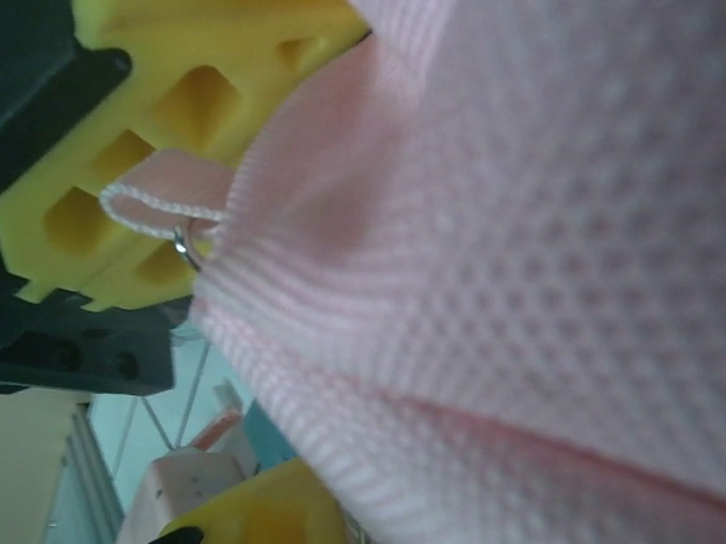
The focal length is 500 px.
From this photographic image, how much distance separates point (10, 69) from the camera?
5.3 centimetres

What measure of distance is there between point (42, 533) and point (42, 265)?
69.9cm

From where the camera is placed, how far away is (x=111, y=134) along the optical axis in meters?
0.061

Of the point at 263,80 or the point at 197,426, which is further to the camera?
the point at 197,426

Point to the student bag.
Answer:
(544, 233)

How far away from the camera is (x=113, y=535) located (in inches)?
17.01

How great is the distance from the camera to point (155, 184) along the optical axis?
66 mm

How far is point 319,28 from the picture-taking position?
0.211ft

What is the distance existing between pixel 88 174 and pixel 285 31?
3.1 cm

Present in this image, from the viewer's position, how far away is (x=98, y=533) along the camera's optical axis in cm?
45.7

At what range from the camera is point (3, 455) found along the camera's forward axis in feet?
1.752

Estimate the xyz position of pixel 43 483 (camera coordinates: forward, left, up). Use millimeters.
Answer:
(571, 377, -250)

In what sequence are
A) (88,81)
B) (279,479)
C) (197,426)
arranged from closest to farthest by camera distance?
(88,81), (279,479), (197,426)

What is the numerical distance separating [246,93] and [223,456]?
280 millimetres

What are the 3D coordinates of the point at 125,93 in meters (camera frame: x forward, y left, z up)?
(0.057, 0.027, 0.020)

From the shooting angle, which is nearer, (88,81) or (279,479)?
(88,81)

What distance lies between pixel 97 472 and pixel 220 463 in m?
0.276

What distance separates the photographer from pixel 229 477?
28.7 centimetres
